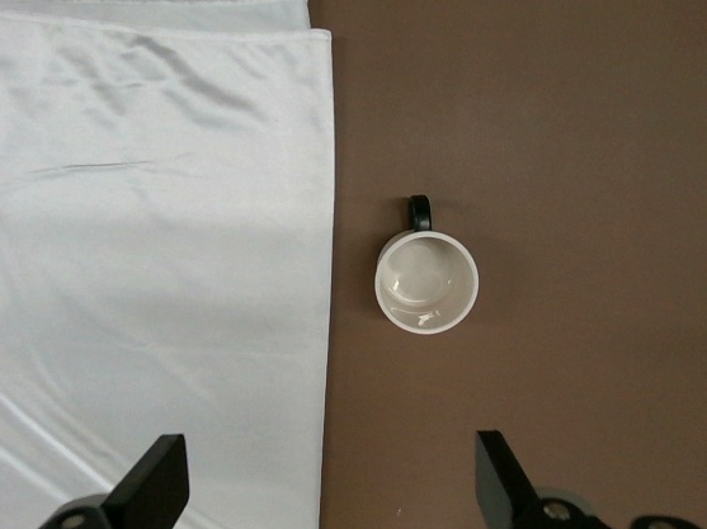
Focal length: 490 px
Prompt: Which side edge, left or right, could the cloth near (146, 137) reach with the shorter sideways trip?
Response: left

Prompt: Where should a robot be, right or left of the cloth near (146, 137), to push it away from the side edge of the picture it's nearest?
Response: left

